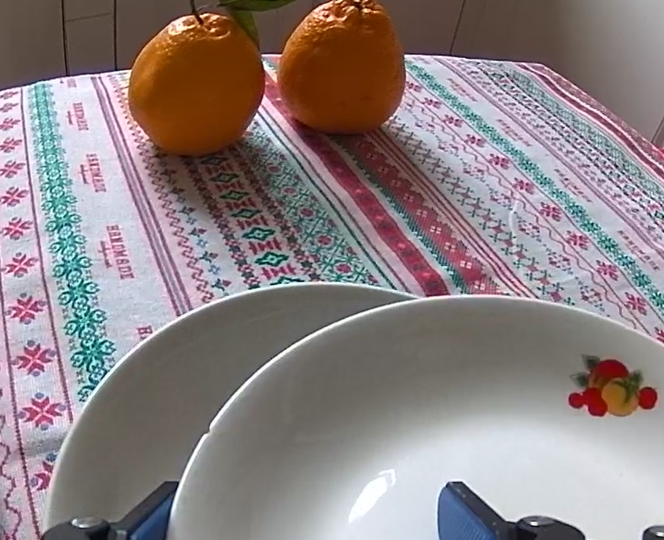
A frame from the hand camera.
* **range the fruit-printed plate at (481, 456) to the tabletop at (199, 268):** 15.6 centimeters
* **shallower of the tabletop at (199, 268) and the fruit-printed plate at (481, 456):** the fruit-printed plate
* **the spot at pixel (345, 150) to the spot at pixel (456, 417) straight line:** 22.9 centimeters
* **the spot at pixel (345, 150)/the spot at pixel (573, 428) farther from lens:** the spot at pixel (345, 150)
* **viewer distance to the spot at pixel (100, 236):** 26.8 centimeters
